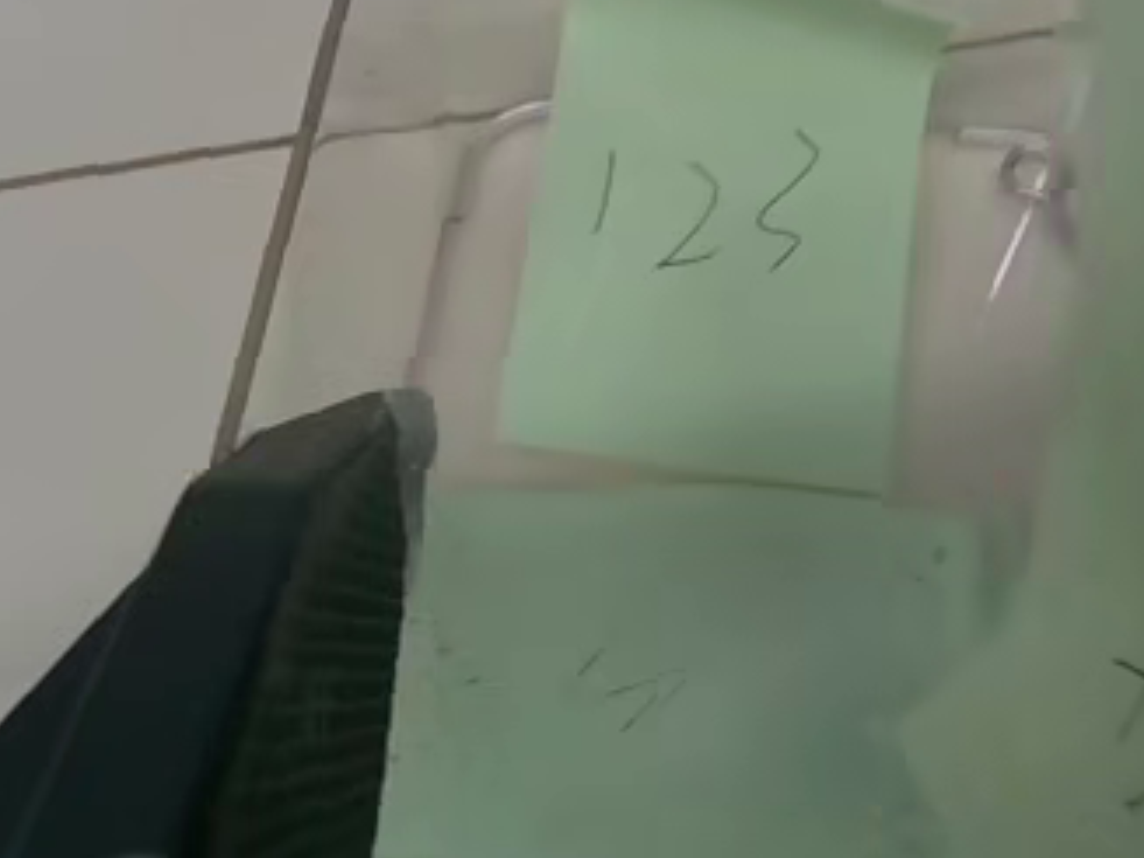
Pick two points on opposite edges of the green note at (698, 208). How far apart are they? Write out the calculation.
True span ~ 5.7 cm
Edge pixels: (544, 182), (910, 244)
Apparent span = sqrt((910 - 544)**2 + (244 - 182)**2) = 371 px
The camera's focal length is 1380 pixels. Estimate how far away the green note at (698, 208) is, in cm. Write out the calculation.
Depth = focal length * true span / apparent span = 1380 * 5.7 / 371 = 21.2 cm
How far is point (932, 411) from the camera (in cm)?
19.9
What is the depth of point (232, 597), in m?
0.069
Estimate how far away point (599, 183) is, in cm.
21.0
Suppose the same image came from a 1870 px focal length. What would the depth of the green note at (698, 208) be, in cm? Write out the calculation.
Depth = focal length * true span / apparent span = 1870 * 5.7 / 371 = 28.7 cm
